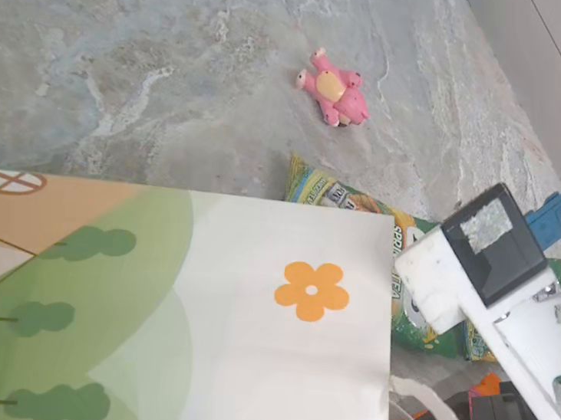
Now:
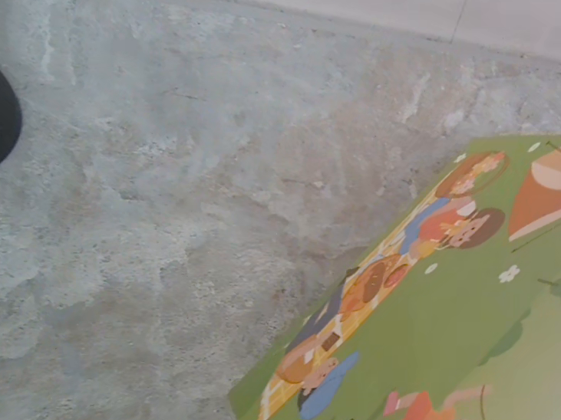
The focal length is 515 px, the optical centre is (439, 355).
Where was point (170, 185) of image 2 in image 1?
out of view
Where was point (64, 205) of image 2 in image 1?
out of view
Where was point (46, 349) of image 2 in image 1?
out of view
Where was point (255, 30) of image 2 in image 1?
out of view
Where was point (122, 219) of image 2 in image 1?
out of view
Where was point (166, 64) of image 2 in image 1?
out of view
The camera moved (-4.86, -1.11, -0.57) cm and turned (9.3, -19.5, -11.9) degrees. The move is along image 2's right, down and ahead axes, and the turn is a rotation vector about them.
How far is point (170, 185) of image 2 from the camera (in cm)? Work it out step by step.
Match in image 1: out of view, so can't triangulate
Depth ≈ 37.3 cm
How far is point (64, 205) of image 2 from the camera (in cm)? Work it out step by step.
Match in image 1: out of view, so can't triangulate
Depth ≈ 34.2 cm
